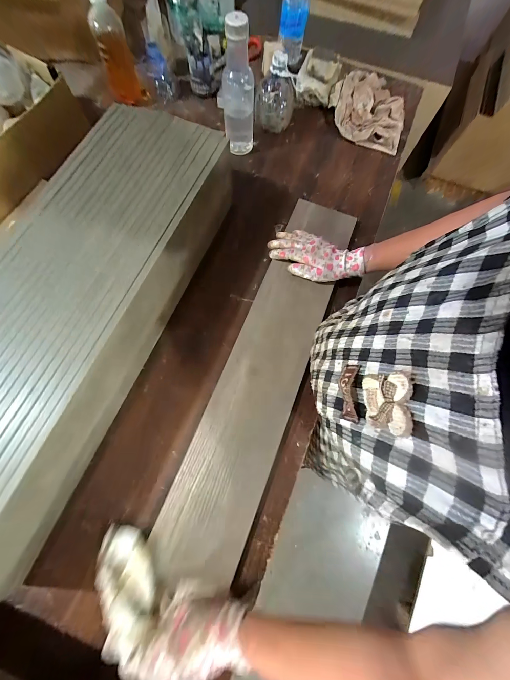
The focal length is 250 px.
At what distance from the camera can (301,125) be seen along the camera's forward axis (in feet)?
2.05

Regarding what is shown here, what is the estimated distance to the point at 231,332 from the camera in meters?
0.49

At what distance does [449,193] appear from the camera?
1389mm

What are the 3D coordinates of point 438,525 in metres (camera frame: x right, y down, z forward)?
(0.103, 0.104, 0.142)

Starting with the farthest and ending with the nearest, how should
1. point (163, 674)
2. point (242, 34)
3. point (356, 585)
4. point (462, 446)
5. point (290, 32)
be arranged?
1. point (356, 585)
2. point (290, 32)
3. point (242, 34)
4. point (163, 674)
5. point (462, 446)

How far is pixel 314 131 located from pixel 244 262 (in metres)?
0.40

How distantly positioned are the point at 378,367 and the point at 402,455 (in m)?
0.07

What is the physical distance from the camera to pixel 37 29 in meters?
0.59

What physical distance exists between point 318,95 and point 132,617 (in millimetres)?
1024

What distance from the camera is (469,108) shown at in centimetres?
120.0

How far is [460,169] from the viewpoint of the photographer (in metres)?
1.24

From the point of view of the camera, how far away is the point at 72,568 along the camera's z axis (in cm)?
37.0

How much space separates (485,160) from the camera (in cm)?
120.6

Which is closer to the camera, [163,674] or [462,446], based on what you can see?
[462,446]

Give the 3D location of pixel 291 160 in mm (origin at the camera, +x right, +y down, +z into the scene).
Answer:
(89, -434, 607)

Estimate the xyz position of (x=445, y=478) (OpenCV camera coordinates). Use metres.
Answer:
(0.114, 0.083, 0.150)

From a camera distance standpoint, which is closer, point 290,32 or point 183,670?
point 183,670

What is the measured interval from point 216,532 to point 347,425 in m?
0.30

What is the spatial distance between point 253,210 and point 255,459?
0.50m

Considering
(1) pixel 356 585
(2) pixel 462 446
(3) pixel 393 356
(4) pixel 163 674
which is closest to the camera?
(2) pixel 462 446

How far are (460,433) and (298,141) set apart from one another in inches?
28.08

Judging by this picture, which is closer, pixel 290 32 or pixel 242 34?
pixel 242 34

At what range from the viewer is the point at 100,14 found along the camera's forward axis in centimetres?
48.4
